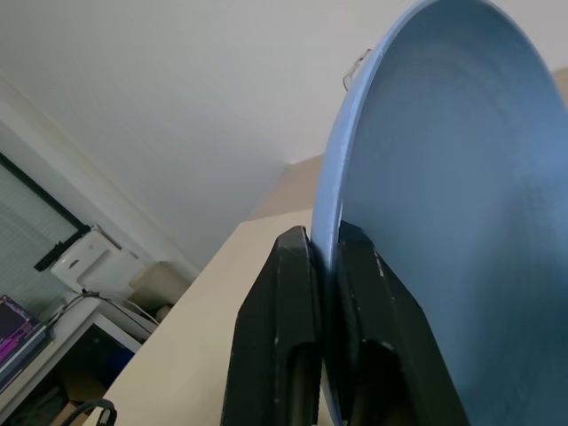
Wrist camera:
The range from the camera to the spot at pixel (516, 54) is 15 centimetres.
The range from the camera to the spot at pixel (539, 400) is 14 centimetres.
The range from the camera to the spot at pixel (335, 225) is 8 centimetres.
